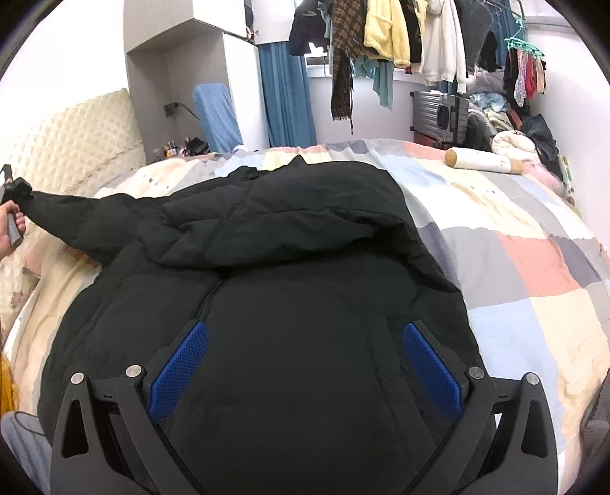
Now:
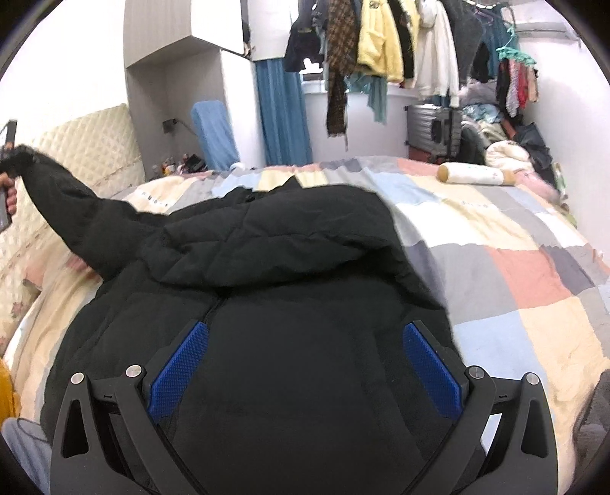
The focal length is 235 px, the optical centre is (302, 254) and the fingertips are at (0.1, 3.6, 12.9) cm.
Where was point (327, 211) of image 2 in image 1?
[336, 187]
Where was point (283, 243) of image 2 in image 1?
[289, 219]
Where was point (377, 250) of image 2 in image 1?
[389, 228]
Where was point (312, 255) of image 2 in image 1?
[320, 232]
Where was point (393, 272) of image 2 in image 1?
[405, 253]
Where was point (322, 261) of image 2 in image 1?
[331, 238]
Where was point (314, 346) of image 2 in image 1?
[323, 329]
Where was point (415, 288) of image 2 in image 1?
[429, 269]
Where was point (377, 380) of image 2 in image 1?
[391, 368]
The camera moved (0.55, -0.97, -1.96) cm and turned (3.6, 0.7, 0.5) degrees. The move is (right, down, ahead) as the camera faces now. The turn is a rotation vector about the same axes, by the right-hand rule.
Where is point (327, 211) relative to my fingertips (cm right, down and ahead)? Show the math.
In image 1: (336, 187)
Lens distortion: small
With the camera's turn undone = (336, 187) rotated by (-3.6, -0.7, -0.5) degrees = (332, 203)
Parallax in y = 203 − 211 = -8 px, too small to triangulate
Estimated depth ≈ 31.1 cm
Right of the camera = (x − centre x) × depth ÷ focal length = (327 − 302) × 31.1 ÷ 235 = 3.3 cm
Down from the camera = (y − centre y) × depth ÷ focal length = (211 − 254) × 31.1 ÷ 235 = -5.7 cm
Offset = (right, down, depth) − fingertips = (3.3, -5.7, 31.1) − (0.1, 3.6, 12.9) = (3.2, -9.3, 18.2) cm
Is that point where the fingertips would close? no
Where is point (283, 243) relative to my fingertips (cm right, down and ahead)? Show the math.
In image 1: (289, 219)
Lens distortion: small
With the camera's turn undone = (289, 219) rotated by (-3.6, -0.7, -0.5) degrees = (286, 234)
Parallax in y = 234 − 243 = -9 px, too small to triangulate
Estimated depth ≈ 30.0 cm
Right of the camera = (x − centre x) × depth ÷ focal length = (283 − 302) × 30.0 ÷ 235 = -2.4 cm
Down from the camera = (y − centre y) × depth ÷ focal length = (243 − 254) × 30.0 ÷ 235 = -1.4 cm
Offset = (right, down, depth) − fingertips = (-2.4, -1.4, 30.0) − (0.1, 3.6, 12.9) = (-2.5, -5.0, 17.1) cm
Is that point where the fingertips would close? no
